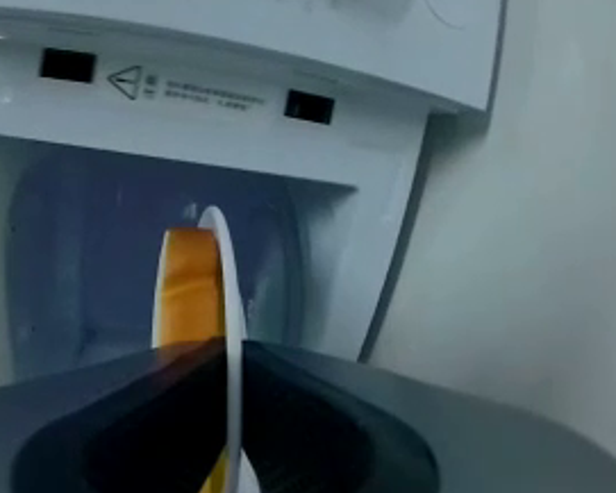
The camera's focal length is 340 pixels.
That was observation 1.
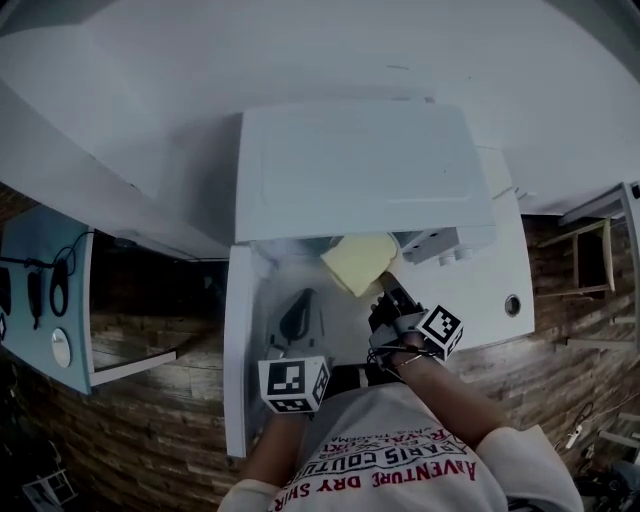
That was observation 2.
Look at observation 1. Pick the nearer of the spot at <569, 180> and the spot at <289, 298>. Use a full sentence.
Between the spot at <289, 298> and the spot at <569, 180>, the nearer to the camera turns out to be the spot at <569, 180>.
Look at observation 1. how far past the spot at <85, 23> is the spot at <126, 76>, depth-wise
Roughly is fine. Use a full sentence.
Depth-wise, the spot at <126, 76> exceeds the spot at <85, 23> by 3 cm.
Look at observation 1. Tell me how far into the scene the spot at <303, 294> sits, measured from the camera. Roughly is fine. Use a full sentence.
The camera is separated from the spot at <303, 294> by 23 cm.
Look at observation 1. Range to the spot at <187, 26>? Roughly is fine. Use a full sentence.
The z-distance from the camera to the spot at <187, 26> is 9 cm.
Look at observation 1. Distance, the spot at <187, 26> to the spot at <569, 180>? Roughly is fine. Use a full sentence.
The actual distance between the spot at <187, 26> and the spot at <569, 180> is close to 17 cm.
